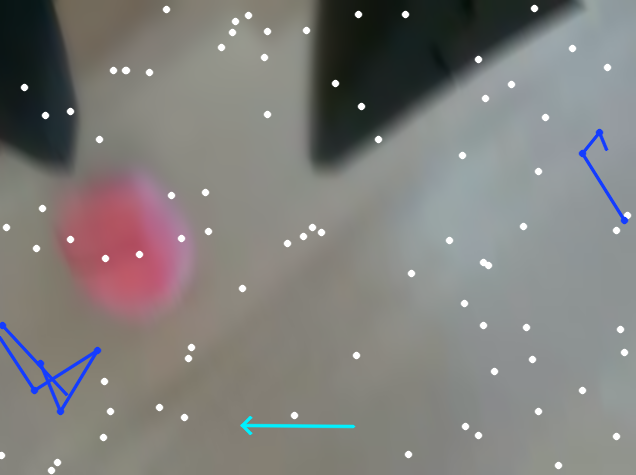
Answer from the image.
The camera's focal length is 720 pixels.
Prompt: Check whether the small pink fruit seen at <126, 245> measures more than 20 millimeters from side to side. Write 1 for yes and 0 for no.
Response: 1

